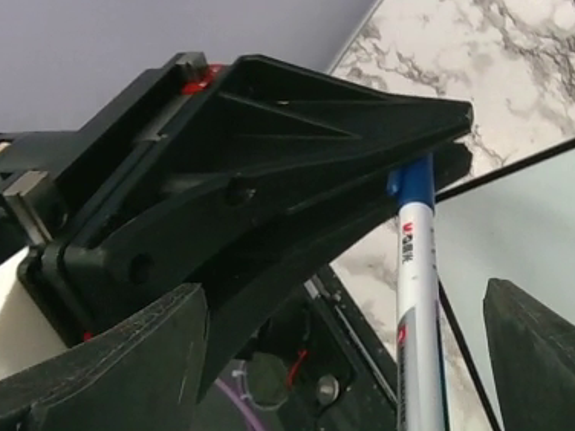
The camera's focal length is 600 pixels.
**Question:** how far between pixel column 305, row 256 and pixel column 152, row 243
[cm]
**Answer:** 5 cm

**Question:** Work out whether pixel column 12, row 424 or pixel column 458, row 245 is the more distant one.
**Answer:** pixel column 458, row 245

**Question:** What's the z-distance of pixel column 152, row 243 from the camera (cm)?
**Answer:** 15 cm

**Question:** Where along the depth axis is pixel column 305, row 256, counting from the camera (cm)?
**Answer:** 18 cm

